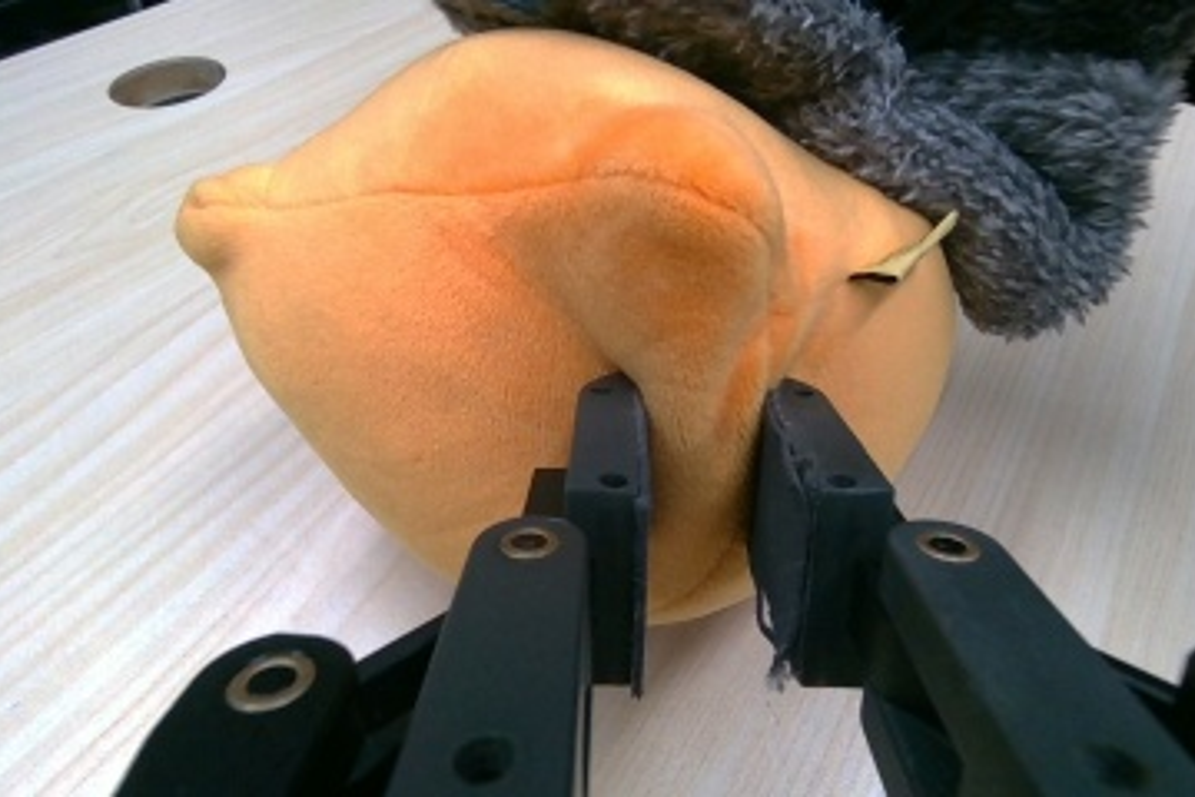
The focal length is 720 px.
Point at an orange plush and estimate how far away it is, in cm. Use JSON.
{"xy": [552, 224], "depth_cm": 9.1}
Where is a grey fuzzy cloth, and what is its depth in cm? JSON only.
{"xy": [987, 107], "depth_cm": 13.0}
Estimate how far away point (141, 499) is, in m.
0.182
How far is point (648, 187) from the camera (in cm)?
8.4
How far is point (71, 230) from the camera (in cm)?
25.5
